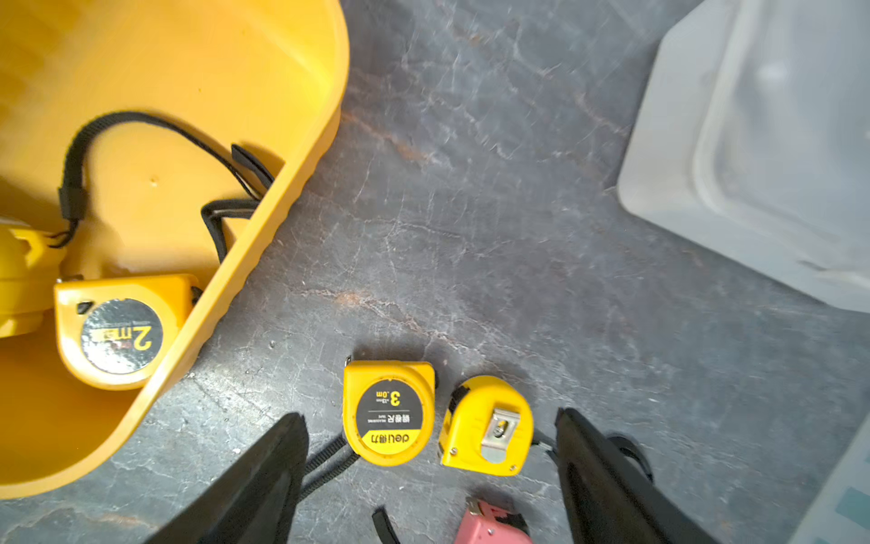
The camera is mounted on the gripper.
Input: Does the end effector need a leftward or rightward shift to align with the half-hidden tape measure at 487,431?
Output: I'm going with right.
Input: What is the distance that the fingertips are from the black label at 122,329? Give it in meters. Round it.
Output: Looks like 0.17 m.
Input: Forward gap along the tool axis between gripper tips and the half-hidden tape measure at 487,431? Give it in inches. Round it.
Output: About 3 in, forward only.
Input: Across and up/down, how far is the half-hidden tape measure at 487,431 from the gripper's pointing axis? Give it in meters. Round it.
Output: Go 0.04 m to the right and 0.09 m down.
